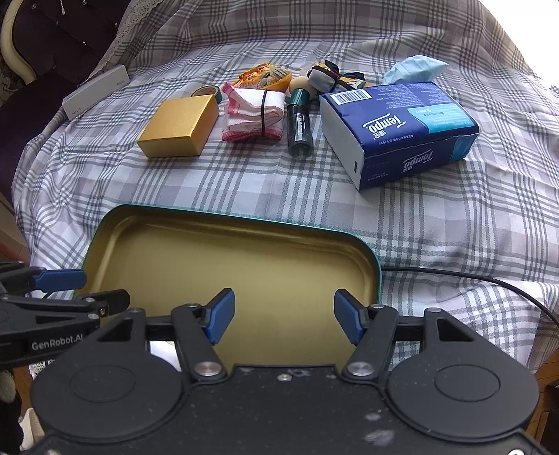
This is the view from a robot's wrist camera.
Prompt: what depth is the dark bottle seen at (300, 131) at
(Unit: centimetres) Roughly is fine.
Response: It's roughly 27 cm from the lens.

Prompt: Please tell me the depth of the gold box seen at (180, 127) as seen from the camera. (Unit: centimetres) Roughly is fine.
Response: Its depth is about 29 cm.

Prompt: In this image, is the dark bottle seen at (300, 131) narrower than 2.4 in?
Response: yes

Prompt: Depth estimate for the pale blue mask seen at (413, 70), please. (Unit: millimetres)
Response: It's roughly 262 mm from the lens.

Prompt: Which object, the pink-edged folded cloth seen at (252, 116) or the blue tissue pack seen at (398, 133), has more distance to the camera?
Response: The pink-edged folded cloth is the farther one.

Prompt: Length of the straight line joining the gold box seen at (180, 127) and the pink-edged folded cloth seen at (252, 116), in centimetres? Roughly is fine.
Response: Estimated: 9 cm.

